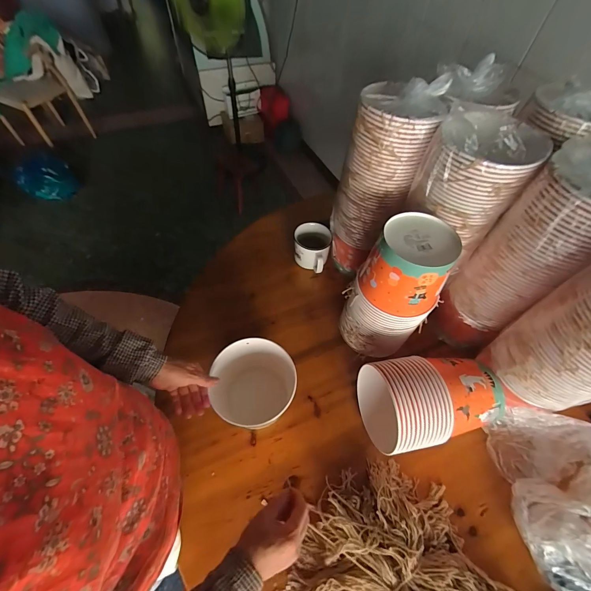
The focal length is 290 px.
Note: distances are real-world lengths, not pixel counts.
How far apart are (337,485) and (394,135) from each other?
652 millimetres

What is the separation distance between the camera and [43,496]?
0.201m

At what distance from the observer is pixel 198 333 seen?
72.8 cm

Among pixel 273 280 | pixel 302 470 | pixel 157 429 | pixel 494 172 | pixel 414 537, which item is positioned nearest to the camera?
pixel 157 429

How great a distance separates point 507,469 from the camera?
58.4 cm

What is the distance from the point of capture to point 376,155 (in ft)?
1.765

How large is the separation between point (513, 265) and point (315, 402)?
1.528 feet

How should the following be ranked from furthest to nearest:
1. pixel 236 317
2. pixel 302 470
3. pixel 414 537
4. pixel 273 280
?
pixel 273 280, pixel 236 317, pixel 302 470, pixel 414 537

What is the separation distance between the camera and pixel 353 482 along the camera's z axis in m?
0.554

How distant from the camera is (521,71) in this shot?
3.016 feet

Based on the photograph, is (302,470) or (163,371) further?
(302,470)

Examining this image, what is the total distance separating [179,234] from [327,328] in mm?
1517

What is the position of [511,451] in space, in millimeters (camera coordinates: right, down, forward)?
(451, 326, 599)

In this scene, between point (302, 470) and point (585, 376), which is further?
point (302, 470)

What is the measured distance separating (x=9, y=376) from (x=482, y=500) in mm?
742

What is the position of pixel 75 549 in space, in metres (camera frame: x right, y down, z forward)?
(-0.155, 0.179, 0.202)

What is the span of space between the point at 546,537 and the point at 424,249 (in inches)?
21.10

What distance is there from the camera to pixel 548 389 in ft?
1.572

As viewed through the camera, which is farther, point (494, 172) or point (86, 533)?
point (494, 172)

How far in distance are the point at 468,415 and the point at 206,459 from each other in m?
0.509

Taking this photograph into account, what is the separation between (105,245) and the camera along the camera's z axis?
188.0 centimetres

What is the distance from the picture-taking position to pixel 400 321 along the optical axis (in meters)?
0.564

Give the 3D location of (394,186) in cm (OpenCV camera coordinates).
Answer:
(19.8, -21.9, 57.6)
